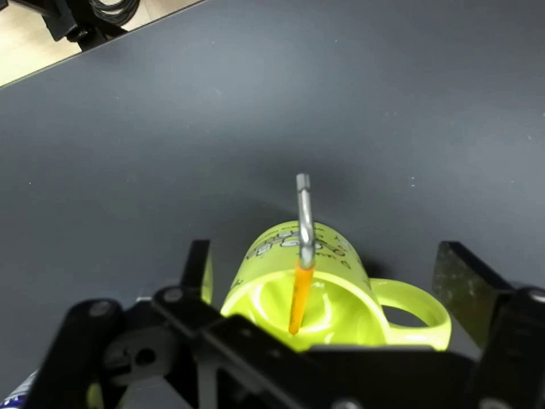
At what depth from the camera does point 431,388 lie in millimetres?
86

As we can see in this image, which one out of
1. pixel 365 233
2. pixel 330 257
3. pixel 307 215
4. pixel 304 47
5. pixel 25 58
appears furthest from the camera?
pixel 25 58

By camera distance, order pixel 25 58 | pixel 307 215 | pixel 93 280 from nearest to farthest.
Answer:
1. pixel 307 215
2. pixel 93 280
3. pixel 25 58

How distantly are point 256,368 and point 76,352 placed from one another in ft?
0.14

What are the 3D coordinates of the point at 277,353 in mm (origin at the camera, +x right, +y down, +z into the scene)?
(1, 31, 86)

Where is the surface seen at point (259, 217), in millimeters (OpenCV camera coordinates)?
(-9, 9, 286)

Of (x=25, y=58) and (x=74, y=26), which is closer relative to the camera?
(x=74, y=26)

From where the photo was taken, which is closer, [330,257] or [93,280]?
[330,257]

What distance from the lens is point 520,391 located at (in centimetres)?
7.6

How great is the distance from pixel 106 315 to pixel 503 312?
98 millimetres

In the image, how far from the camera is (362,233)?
0.930 feet

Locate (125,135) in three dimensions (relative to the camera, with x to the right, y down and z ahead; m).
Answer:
(-0.101, -0.047, 0.281)

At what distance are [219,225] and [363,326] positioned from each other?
115 mm

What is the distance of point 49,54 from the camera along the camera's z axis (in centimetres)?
105.5

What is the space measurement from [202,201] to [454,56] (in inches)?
7.17

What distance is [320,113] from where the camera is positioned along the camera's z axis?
0.27 meters

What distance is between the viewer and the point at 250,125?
0.898 ft

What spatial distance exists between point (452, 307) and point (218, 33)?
0.21 meters

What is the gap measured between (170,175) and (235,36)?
0.330 ft

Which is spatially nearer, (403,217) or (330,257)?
(330,257)

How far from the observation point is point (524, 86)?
0.26m

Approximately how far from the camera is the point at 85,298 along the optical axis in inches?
12.17

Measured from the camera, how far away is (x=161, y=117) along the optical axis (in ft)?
0.91
